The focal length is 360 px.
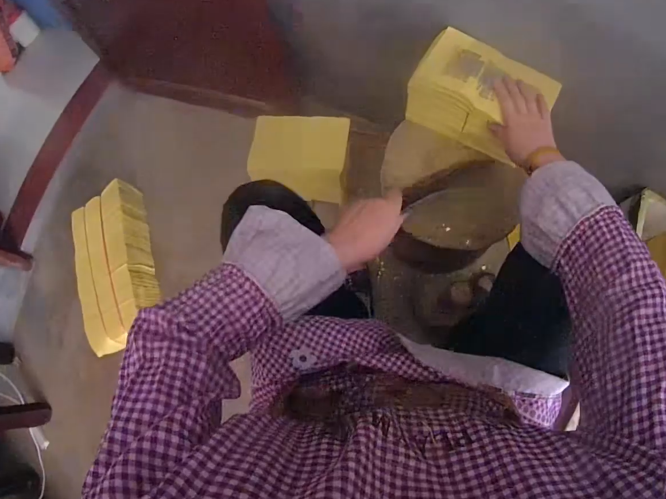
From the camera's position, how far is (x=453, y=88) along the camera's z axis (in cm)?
45.9

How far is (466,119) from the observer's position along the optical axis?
0.499 meters

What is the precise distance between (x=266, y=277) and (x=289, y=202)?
14.7 cm

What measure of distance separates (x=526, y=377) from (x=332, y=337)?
25.4 centimetres

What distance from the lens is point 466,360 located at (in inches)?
16.15

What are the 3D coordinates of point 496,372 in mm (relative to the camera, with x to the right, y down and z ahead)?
(200, 155, 389)

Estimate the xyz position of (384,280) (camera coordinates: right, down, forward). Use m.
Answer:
(0.122, 0.074, 0.832)

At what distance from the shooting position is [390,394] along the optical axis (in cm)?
36.1

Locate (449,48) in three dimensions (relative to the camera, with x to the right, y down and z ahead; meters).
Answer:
(0.177, -0.317, 0.470)

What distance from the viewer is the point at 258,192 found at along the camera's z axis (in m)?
0.458

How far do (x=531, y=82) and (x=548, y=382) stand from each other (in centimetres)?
44.5

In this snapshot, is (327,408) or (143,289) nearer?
(327,408)

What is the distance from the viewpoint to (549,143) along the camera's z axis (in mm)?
411

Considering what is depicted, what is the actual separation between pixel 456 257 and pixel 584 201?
19.63 inches

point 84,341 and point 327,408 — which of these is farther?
point 84,341

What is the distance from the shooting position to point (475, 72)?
45.9 cm

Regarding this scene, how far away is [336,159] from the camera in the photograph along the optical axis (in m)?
0.752

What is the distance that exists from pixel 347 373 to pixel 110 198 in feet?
2.730

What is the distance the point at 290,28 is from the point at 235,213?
1.728ft

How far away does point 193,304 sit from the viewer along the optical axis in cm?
30.6
